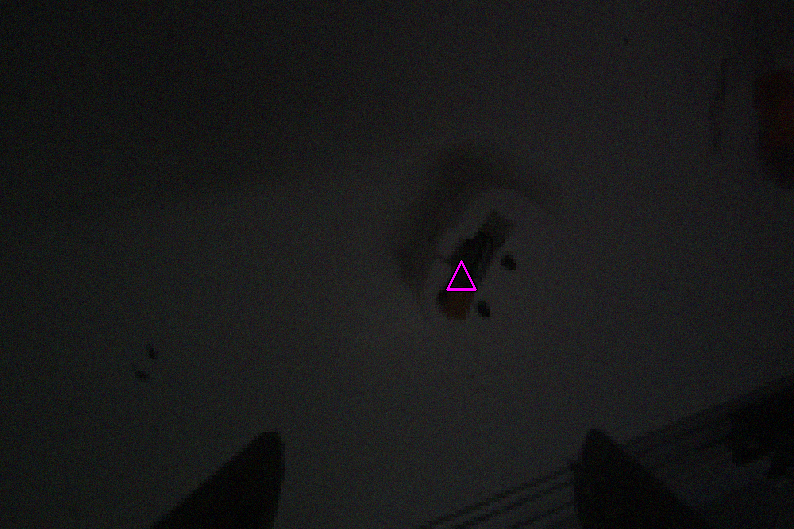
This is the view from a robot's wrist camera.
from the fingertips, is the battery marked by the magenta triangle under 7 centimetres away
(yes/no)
no

